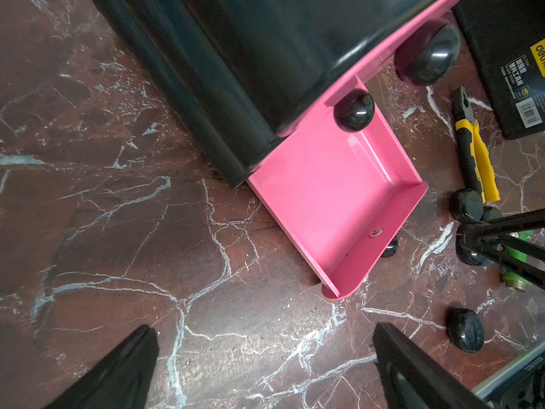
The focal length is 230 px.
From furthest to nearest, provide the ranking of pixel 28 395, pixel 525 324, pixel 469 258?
1. pixel 525 324
2. pixel 469 258
3. pixel 28 395

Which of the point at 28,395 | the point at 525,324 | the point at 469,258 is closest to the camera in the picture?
the point at 28,395

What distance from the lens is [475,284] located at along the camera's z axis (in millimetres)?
344

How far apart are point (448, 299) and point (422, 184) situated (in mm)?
163

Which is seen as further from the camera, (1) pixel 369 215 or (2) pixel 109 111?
(1) pixel 369 215

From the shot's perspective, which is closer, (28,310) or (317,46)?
(317,46)

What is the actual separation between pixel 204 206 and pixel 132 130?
0.095 meters

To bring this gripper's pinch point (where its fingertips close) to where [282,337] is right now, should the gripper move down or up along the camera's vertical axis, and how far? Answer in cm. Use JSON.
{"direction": "down", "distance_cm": 7.6}

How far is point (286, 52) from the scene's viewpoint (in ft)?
0.271

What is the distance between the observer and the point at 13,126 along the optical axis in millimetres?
180

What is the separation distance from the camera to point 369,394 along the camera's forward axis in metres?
0.259

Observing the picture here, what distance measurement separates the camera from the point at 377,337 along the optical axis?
9.6 cm

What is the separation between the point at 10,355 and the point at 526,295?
638mm

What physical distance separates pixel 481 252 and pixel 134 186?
34.3cm

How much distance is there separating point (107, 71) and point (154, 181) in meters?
0.108

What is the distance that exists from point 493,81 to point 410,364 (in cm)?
53.3

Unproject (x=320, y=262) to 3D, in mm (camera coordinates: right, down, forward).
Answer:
(51, 59, 252)

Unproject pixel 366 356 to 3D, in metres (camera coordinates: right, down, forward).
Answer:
(0.105, 0.161, 0.264)

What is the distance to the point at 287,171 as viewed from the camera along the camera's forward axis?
0.248m

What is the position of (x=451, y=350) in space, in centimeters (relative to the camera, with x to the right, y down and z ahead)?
(23.5, 18.0, 31.0)

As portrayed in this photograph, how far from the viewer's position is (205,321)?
210 millimetres

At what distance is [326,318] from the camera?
0.254 m

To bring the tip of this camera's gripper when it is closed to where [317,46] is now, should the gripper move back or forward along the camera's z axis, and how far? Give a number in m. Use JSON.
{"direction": "back", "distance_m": 0.018}

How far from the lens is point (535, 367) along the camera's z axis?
35.0 centimetres

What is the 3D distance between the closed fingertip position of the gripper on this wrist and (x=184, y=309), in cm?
14.0

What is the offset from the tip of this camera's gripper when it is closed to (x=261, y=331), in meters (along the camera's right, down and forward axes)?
(-0.008, 0.067, 0.132)

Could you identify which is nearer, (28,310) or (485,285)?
(28,310)
